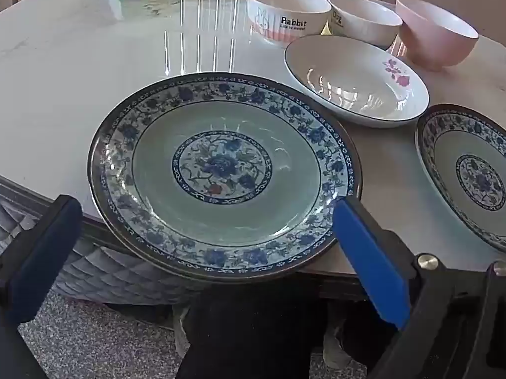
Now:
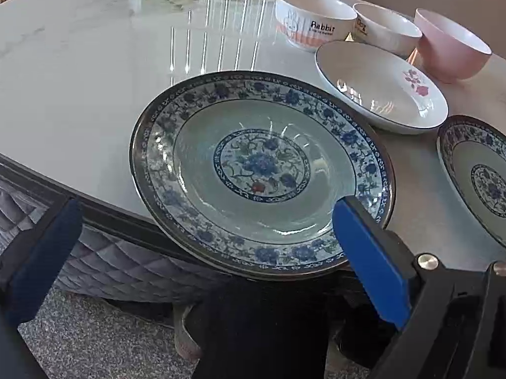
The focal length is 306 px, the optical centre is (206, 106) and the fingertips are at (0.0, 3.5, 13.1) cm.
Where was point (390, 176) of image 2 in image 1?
[356, 174]
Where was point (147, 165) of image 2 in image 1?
[104, 170]
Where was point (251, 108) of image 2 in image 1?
[215, 109]
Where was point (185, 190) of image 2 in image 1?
[140, 194]
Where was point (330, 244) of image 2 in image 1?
[286, 247]
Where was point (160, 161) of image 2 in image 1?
[118, 166]
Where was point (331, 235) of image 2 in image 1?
[288, 237]
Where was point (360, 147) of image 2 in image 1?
[327, 144]
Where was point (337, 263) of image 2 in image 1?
[289, 267]
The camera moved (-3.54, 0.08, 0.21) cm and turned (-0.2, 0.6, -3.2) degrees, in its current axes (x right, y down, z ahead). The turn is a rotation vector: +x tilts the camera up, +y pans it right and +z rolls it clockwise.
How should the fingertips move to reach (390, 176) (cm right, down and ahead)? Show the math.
In image 1: (356, 174)
Lens distortion: too large to triangulate
Depth by eye ≈ 19.3 cm
Right of the camera ≈ 13.7 cm
Down from the camera ≈ 5.2 cm
Offset = (right, down, depth) − fingertips = (13.7, 5.2, 19.3) − (0.0, 3.5, 13.1) = (13.7, 1.7, 6.2) cm
Between the fingers? no
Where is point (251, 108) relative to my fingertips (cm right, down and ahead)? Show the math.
In image 1: (215, 109)
Lens distortion: small
Without the rotation = (215, 109) rotated by (0.2, -0.6, 3.2) degrees = (212, 108)
Shift in x = 212 − 251 = -39 px
Pixels from centre = 212 − 206 = 6 px
Depth = (focal length × move right − pixels from centre × move ahead) / shift = (306 × (-3.54) − 6 × 0.21) / (-39) = (-1083.24 − 1.26) / (-39) = -1084.5 / (-39) = 27.8 cm
Right of the camera = (x − centre x) × depth / focal length = (251 − 206) × 27.8 / 306 = 4.1 cm
Down from the camera = (y − centre y) × depth / focal length = (108 − 106) × 27.8 / 306 = 0.2 cm
Offset = (right, down, depth) − fingertips = (4.1, 0.2, 27.8) − (0.0, 3.5, 13.1) = (4.1, -3.3, 14.7) cm
Between the fingers? no
